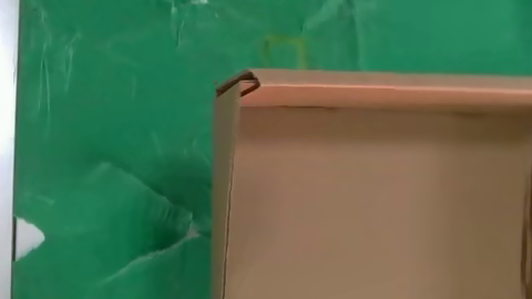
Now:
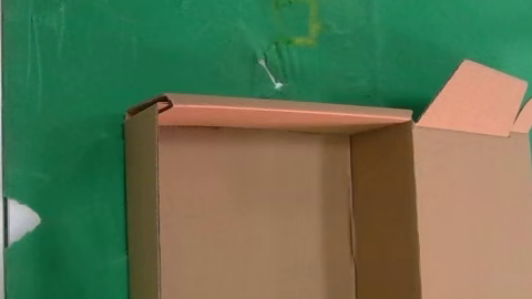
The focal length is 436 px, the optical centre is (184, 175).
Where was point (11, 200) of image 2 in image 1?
[19, 220]
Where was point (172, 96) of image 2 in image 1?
moved
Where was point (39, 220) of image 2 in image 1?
[43, 238]
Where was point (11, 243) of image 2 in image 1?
[18, 258]
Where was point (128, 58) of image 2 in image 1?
[127, 95]
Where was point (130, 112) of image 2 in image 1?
moved
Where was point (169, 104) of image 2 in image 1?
moved
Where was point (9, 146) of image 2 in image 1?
[19, 172]
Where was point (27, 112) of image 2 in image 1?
[36, 142]
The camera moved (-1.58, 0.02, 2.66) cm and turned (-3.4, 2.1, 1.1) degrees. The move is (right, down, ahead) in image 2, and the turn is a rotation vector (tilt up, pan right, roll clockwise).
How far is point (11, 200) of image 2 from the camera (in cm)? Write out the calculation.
Match in image 1: (19, 220)
Lens distortion: small
Corrected for the turn = (19, 220) rotated by (3.4, -2.1, -1.1) degrees = (2, 198)
Parallax in x = 2 − 11 = -9 px, too small to triangulate
Estimated depth ≈ 22.2 cm
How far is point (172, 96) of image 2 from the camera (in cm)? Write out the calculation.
Match in image 1: it moved, so can't triangulate
Estimated depth ≈ 20.3 cm
